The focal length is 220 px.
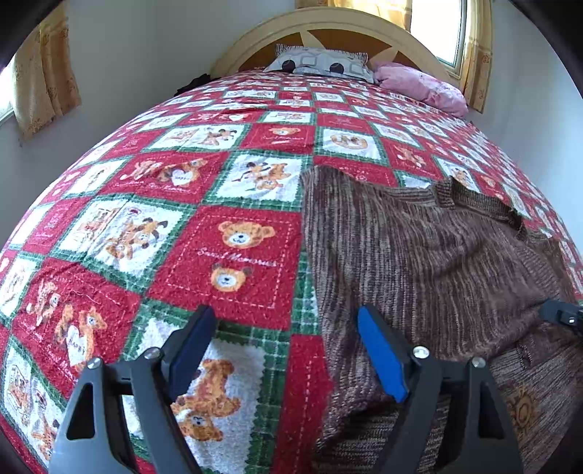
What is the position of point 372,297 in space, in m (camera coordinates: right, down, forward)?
(0.049, 0.027, 0.116)

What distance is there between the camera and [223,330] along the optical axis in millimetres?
112

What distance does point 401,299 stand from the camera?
0.114 metres

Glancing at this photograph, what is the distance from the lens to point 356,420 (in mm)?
75

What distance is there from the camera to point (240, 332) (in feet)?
0.368

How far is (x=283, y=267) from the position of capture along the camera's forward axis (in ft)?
0.466

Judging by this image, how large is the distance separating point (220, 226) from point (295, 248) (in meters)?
0.061

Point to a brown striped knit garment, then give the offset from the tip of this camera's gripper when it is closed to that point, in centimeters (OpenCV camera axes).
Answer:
[430,263], offset (10.0, -2.5, -0.1)

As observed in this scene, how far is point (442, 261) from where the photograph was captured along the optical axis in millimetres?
131

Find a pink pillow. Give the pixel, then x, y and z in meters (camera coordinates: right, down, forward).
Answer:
[422,85], at (0.750, -0.889, 0.790)

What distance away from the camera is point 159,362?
0.061 metres

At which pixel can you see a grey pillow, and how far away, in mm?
(321, 61), 901 mm

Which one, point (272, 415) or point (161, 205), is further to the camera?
point (161, 205)

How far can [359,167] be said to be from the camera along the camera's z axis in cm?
22.4

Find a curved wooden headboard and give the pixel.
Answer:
(328,26)

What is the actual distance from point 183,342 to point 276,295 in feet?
0.215

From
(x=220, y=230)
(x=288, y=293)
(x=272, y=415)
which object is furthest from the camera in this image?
(x=220, y=230)

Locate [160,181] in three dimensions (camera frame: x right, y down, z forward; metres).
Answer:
(-0.134, -0.073, 0.205)

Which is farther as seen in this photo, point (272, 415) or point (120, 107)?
point (120, 107)

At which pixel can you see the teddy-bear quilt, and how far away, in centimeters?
(233,251), 15.0 centimeters

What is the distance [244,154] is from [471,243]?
25.1 cm

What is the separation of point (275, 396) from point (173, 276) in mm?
96
